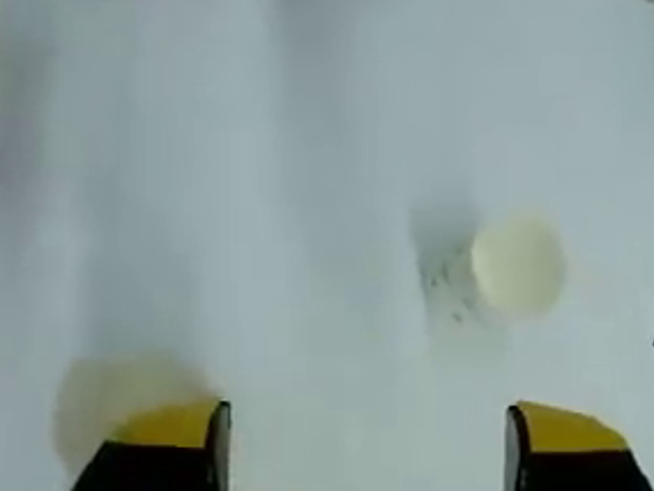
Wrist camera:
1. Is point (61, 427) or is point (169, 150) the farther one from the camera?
Point (169, 150).
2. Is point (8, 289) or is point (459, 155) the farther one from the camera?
Point (459, 155).
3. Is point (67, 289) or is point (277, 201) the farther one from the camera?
Point (277, 201).
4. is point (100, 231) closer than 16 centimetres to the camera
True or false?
False.
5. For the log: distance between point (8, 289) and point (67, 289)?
4 centimetres.
